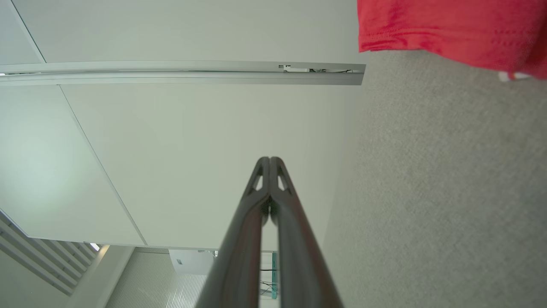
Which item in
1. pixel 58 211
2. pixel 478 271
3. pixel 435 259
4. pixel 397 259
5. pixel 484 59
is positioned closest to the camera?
pixel 484 59

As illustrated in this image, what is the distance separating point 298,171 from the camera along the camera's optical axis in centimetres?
87.1

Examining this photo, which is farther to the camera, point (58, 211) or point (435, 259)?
point (58, 211)

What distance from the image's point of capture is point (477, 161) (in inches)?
5.35

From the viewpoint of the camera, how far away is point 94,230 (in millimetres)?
1189

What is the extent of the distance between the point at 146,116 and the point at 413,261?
0.848m

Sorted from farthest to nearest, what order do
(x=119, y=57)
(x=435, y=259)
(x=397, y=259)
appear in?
(x=119, y=57)
(x=397, y=259)
(x=435, y=259)

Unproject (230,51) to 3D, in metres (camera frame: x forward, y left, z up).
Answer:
(0.619, 0.127, 0.303)

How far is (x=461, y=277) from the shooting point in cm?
14.5

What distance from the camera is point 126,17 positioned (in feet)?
1.878

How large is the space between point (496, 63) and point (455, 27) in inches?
1.40

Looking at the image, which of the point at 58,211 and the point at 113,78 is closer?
the point at 113,78

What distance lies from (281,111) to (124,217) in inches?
40.75

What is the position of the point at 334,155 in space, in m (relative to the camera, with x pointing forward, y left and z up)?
(0.818, -0.238, -0.010)

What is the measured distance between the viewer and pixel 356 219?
0.346 meters

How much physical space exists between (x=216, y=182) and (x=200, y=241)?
0.498 metres

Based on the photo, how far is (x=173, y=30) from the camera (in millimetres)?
590

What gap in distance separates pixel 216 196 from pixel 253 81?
0.569m

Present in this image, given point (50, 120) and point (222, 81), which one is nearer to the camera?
point (222, 81)

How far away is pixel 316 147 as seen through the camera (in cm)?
80.0

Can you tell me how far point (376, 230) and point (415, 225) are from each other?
84mm

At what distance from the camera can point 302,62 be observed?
0.629m

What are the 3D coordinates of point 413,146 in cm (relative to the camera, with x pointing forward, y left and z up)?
(20.2, -13.6, 0.6)
